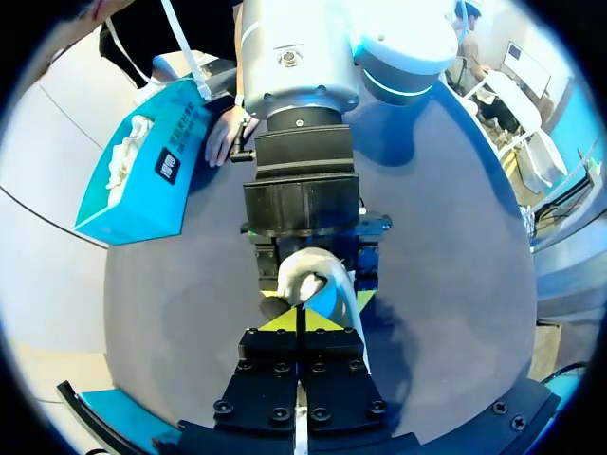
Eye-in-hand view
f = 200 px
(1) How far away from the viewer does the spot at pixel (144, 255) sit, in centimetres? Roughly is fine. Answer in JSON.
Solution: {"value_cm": 32}
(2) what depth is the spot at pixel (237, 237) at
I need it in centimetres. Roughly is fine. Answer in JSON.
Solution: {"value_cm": 29}
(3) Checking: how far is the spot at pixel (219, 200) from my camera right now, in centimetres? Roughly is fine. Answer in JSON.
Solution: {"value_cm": 32}
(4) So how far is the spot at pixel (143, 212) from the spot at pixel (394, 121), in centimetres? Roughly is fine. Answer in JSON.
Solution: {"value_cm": 46}
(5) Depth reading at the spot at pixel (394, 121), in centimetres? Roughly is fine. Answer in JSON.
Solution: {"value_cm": 31}
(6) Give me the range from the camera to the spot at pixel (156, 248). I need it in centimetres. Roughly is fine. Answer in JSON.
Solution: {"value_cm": 32}
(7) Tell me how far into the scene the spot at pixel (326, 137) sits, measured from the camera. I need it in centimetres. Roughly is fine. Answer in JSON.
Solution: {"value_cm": 12}
